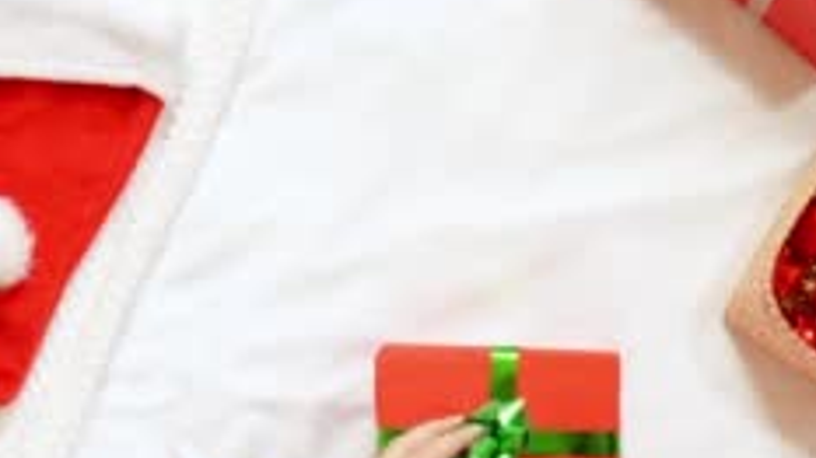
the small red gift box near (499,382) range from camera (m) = 1.53
